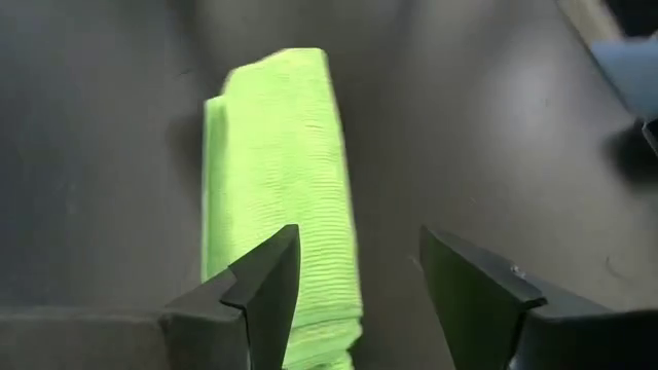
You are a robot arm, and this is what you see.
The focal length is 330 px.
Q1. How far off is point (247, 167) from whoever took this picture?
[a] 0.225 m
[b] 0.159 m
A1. b

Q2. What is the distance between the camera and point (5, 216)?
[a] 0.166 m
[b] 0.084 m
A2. a

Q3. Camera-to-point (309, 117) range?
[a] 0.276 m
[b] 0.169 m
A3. b

